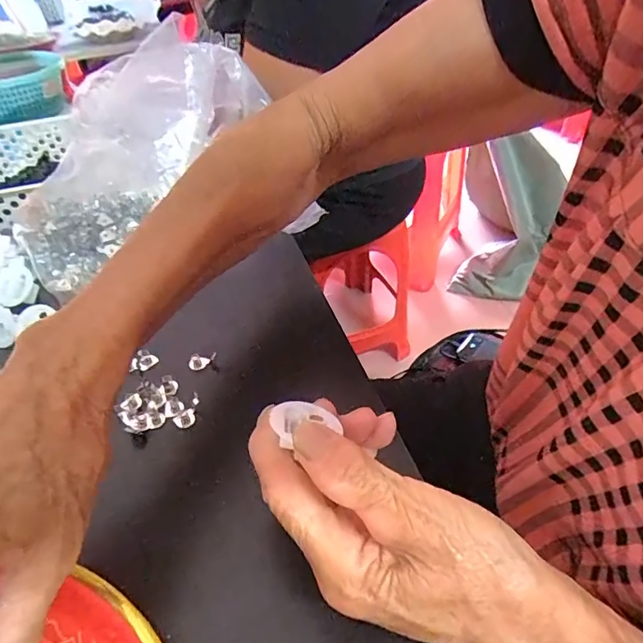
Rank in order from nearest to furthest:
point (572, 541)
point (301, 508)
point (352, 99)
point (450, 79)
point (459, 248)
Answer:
point (301, 508)
point (450, 79)
point (352, 99)
point (572, 541)
point (459, 248)

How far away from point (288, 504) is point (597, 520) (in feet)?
0.611

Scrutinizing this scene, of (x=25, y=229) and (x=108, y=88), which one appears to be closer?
(x=25, y=229)

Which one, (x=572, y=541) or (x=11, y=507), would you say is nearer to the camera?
(x=11, y=507)

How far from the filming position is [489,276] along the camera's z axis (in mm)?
1520

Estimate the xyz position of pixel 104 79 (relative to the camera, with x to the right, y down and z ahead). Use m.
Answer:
(-0.208, -0.231, 0.442)

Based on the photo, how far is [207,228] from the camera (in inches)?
9.33

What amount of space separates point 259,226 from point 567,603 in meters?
0.223

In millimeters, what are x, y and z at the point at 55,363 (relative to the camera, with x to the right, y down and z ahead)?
(-103, 16, 174)

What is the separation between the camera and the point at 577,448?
0.869 ft

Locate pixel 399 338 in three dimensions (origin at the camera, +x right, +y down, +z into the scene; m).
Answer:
(0.208, 0.047, 1.290)

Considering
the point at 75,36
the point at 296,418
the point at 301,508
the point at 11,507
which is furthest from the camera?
the point at 75,36

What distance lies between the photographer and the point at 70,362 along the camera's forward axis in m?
0.175

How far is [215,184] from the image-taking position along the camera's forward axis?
252 millimetres

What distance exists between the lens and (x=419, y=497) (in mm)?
168

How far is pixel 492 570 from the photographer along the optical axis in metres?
0.160

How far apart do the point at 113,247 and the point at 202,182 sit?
0.192m

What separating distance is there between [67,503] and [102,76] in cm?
42.4

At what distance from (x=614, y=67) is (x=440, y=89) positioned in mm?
74

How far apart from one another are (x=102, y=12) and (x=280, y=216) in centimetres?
200.8

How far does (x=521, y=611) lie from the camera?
157 mm

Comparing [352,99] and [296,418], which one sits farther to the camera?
[352,99]

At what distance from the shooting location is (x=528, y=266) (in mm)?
1522
